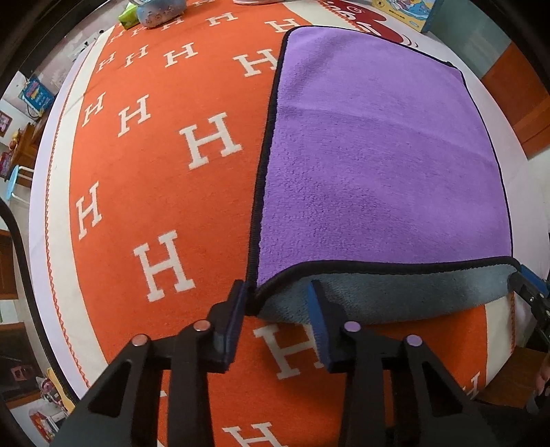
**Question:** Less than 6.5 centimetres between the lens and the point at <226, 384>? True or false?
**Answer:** false

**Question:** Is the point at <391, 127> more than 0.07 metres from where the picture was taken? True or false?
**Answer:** true

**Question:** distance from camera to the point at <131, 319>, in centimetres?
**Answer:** I'd say 13.9 centimetres.

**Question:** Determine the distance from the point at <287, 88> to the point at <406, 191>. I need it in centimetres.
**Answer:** ~13.1 centimetres

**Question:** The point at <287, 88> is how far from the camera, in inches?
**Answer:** About 6.0 inches from the camera.

